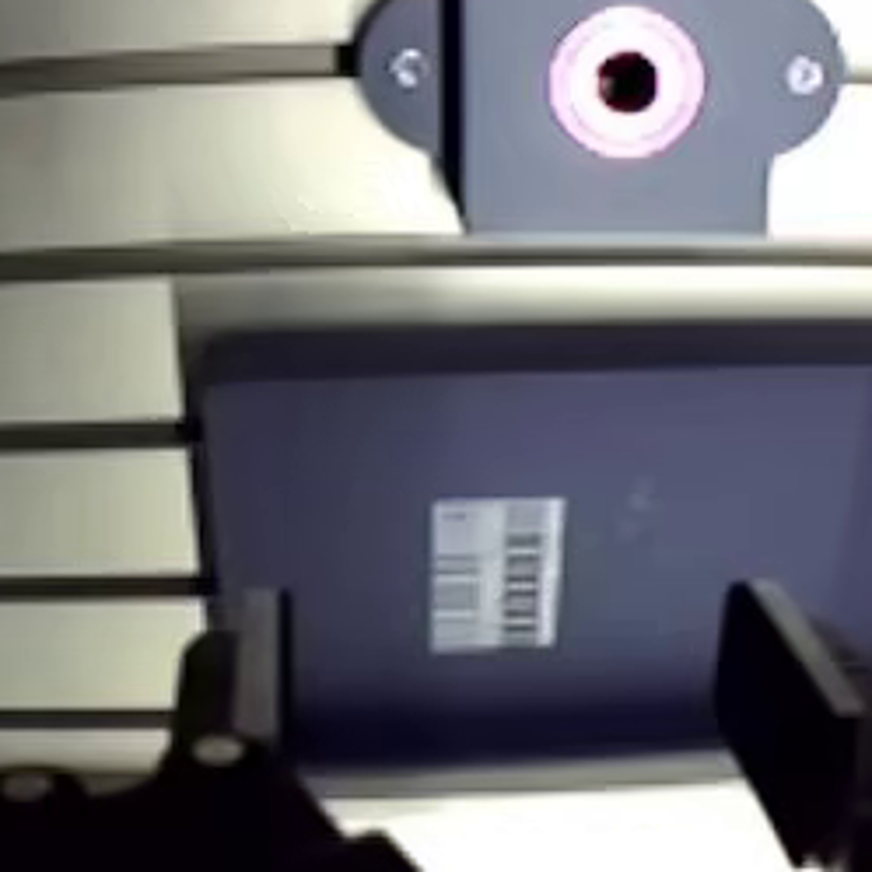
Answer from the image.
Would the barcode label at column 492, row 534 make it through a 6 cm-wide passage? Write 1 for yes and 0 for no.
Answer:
1
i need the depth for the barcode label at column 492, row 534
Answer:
36.8 cm
